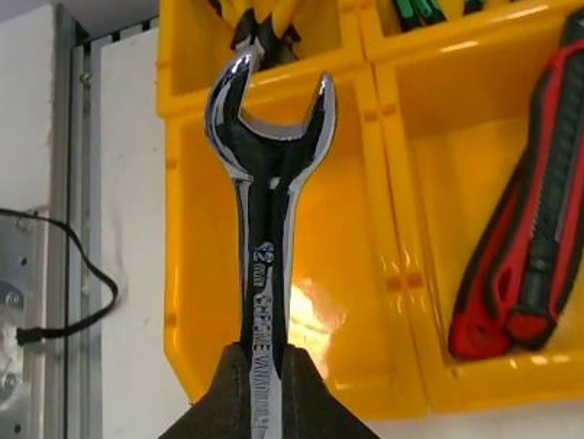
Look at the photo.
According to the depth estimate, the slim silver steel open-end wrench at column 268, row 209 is 11.9 centimetres from the camera.
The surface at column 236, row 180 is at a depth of 11.6 centimetres.
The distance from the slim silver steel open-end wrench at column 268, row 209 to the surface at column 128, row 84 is 37.1 centimetres.
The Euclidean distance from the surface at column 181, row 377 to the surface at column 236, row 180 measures 19.2 centimetres.
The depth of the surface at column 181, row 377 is 28.1 centimetres.
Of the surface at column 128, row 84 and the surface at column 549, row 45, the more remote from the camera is the surface at column 128, row 84.
